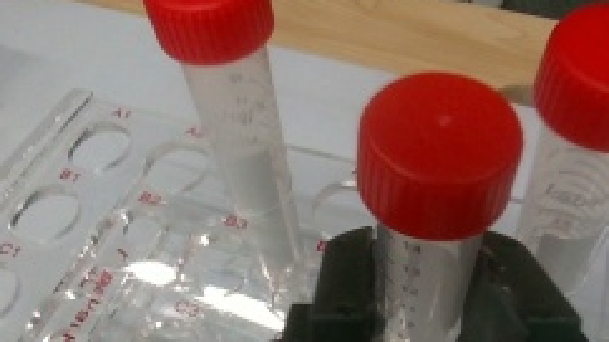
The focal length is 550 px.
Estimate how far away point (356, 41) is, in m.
0.31
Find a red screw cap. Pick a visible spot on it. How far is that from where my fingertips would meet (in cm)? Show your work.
Where the fingertips would meet: pixel (409, 277), depth ≈ 11.2 cm
Red screw cap: pixel (439, 152), depth ≈ 5.4 cm
Forward = object depth - fingertip depth = 5.4 - 11.2 = -5.8 cm
Right of the fingertips ≈ -0.2 cm
Down from the fingertips ≈ -1.6 cm
Distance = sqrt(forward^2 + right^2 + down^2) = sqrt((-5.8)^2 + (-0.2)^2 + (-1.6)^2) = 6.0 cm
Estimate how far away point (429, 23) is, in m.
0.32
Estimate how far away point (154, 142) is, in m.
0.15
